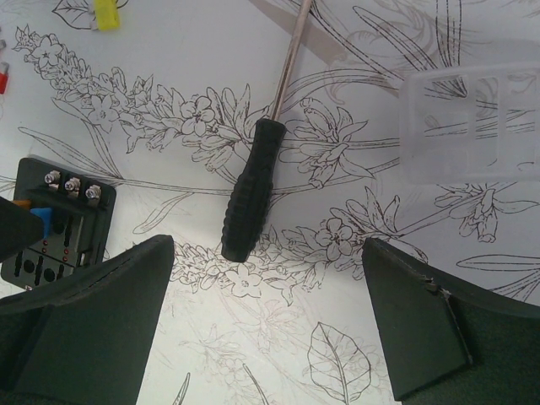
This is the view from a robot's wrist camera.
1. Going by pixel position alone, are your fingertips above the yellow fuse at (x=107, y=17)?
no
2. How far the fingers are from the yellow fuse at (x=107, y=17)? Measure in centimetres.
approx 15.9 cm
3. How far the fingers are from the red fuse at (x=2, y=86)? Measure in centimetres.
approx 20.2 cm
